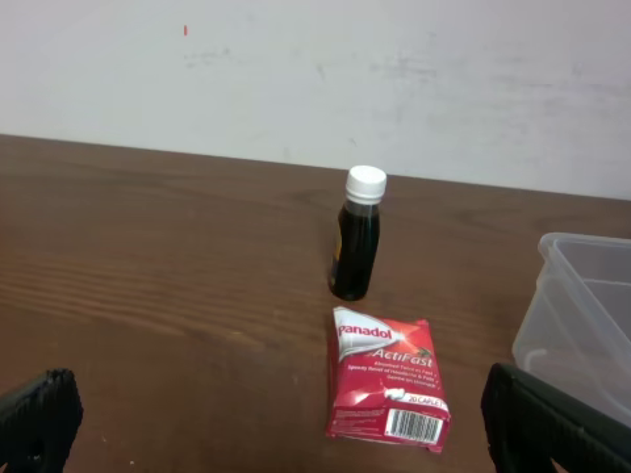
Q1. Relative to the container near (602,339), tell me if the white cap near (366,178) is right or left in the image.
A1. left

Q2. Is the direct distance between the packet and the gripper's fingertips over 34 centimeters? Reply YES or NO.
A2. NO

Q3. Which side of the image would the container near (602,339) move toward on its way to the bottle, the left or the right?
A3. left

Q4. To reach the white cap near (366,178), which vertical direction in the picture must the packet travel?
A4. up

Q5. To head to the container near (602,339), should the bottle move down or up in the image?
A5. down

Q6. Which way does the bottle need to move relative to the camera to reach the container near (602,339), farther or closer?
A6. closer

